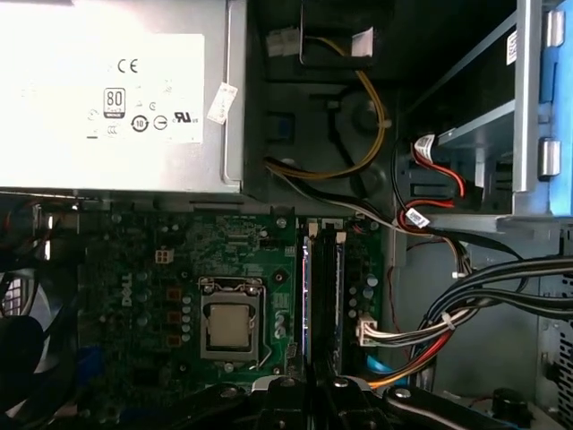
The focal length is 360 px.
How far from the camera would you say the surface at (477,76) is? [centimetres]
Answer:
17.5 cm
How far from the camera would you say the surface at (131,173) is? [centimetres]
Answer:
13.9 cm
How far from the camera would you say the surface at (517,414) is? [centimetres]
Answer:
25.7 cm
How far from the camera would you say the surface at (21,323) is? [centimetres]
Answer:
18.6 cm
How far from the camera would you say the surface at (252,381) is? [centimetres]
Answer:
27.9 cm
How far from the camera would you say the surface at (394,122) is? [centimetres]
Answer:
28.3 cm
